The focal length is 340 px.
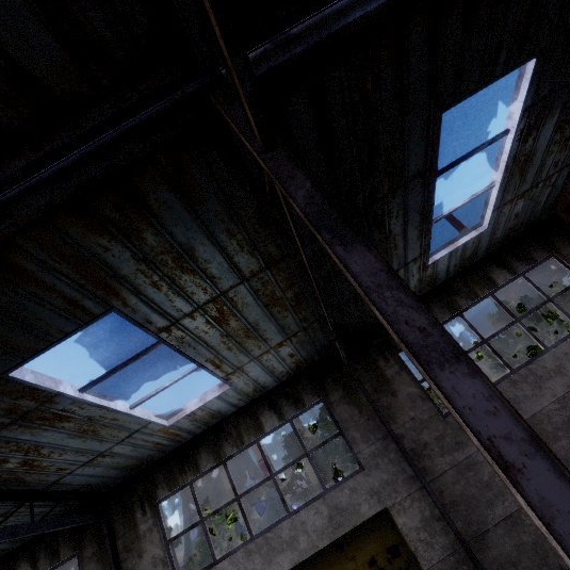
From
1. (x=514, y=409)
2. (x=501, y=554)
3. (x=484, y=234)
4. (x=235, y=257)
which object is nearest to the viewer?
(x=514, y=409)

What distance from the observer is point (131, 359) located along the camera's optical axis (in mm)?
6554

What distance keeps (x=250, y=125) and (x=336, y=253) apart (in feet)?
4.66

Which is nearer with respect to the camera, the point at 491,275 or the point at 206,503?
the point at 491,275

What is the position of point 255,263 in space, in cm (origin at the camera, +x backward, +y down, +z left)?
(-609, -38, 52)

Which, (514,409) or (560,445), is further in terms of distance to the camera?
(560,445)

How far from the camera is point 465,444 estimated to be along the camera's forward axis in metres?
8.35

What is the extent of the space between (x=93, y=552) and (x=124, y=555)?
3.20ft

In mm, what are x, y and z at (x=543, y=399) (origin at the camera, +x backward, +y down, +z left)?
(-8353, 2850, -6478)

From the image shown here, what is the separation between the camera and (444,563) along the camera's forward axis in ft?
24.5

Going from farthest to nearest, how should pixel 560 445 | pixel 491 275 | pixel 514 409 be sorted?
pixel 491 275, pixel 560 445, pixel 514 409

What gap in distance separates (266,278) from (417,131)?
11.8 feet

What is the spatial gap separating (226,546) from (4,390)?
1019 inches

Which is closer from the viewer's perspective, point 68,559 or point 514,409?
point 514,409

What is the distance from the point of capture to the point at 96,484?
372 inches

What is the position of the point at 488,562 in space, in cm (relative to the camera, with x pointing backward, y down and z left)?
(-730, 606, -446)

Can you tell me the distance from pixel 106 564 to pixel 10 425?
228 inches

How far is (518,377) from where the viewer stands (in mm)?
8701

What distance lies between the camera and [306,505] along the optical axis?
8.68m

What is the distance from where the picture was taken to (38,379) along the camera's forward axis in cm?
583

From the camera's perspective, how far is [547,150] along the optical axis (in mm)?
7770

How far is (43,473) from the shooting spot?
7.84 metres

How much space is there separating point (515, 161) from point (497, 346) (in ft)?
74.2
